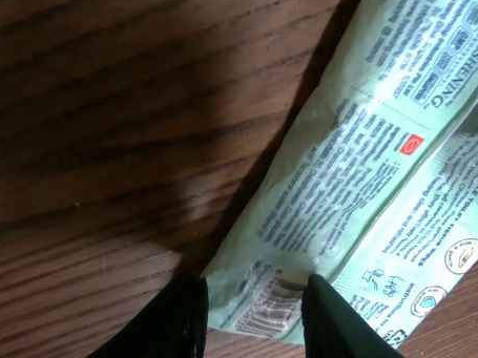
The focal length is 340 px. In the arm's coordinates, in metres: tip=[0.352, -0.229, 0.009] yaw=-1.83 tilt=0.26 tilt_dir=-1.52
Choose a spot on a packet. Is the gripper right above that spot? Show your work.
Packet: at (374, 212)
Spot straight below the gripper: (243, 281)
Gap right in the picture ≈ 0.037 m
Gap up in the picture ≈ 0.020 m
Picture right, in the arm's axes = (cos(yaw), sin(yaw)) = (cos(-1.83), sin(-1.83)) = (-0.256, -0.967)
Picture up, in the arm's axes = (-sin(yaw), cos(yaw)) = (0.967, -0.256)
Move = gap right · picture right + gap up · picture up = 0.037 · (-0.256, -0.967) + 0.020 · (0.967, -0.256) = (0.010, -0.041) m
New position = tip + move = (0.352, -0.229) + (0.010, -0.041) = (0.362, -0.270) m
Distance to move = √(0.010² + (-0.041)²) = 0.042 m
Lined up (within 0.02 m)? 0.042 ≥ 0.02, so no
